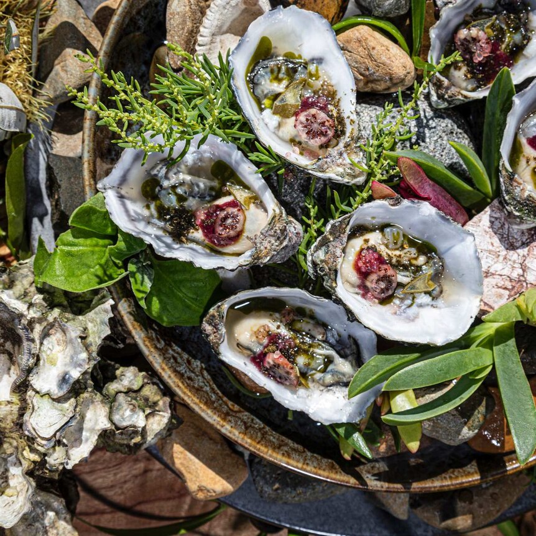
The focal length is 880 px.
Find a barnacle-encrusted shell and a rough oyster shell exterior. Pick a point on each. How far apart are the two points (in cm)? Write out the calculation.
Barnacle-encrusted shell: pixel (194, 252), depth ≈ 37.8 cm
Rough oyster shell exterior: pixel (336, 73), depth ≈ 37.9 cm
Difference across the image ≈ 9.9 cm
Depth difference = 37.9 − 37.8 = 0.1 cm
Distance = √(difference across the image² + depth difference²) = √(9.9² + 0.1²) = 9.9 cm
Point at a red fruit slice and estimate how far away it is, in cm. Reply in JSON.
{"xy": [314, 127], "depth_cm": 37.4}
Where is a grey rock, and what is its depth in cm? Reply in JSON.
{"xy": [424, 129], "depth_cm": 39.0}
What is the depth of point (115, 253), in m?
0.376
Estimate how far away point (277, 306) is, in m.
0.396
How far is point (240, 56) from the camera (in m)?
0.367
